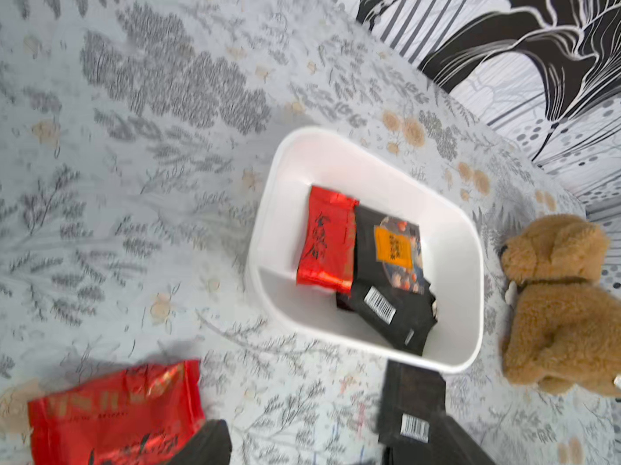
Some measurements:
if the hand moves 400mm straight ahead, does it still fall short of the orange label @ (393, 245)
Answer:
no
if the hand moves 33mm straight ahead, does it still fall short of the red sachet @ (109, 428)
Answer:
yes
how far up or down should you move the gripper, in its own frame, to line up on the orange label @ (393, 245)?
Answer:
down by 38mm
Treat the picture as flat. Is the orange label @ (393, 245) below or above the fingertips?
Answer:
above
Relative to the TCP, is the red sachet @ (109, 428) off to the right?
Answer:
no
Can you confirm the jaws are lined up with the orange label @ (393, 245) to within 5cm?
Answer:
no
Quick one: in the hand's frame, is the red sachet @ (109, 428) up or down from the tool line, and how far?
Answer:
down by 77mm
